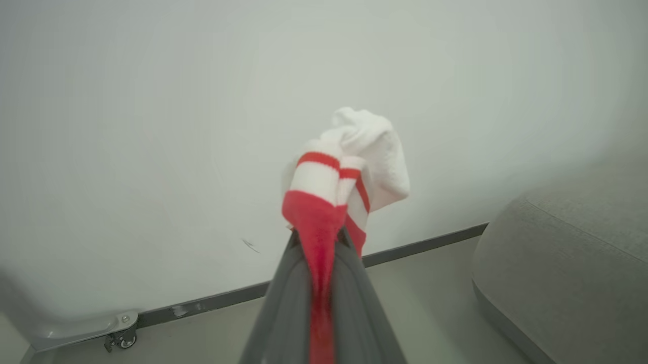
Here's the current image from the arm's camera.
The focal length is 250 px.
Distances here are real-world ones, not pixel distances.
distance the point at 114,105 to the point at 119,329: 53.0 centimetres
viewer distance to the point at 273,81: 49.1 centimetres
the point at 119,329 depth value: 57.4 centimetres
